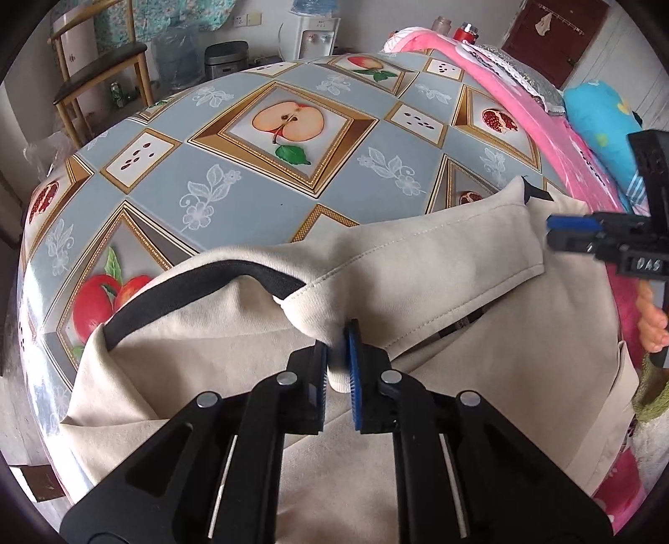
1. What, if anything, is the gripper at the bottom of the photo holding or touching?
Its jaws are pinching a fold of beige fabric.
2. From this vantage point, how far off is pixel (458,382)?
about 12.0cm
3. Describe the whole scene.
A black gripper reaches in from the bottom and pinches a beige garment with dark trim, spread over a table whose cover is printed with fruit and flowers. Another black gripper device is at the right, with a hand near it. Behind the table are a wooden chair, a water dispenser, pink fabric and a dark red door.
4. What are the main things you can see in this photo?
There is a beige garment on a table with a fruit-patterned cover, a wooden chair, a water dispenser, pink fabric, a blue plush-looking item, a dark red door and black gripper devices.
